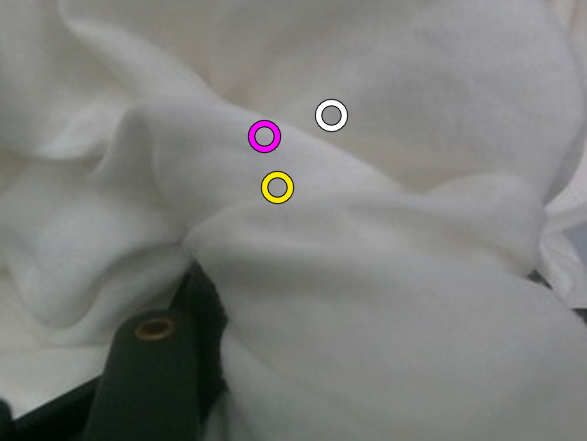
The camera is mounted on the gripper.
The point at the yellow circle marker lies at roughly 76 millimeters from the camera.
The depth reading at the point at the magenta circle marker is 78 millimeters.
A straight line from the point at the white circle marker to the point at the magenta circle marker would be 14 millimeters long.
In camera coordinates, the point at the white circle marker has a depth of 85 millimeters.
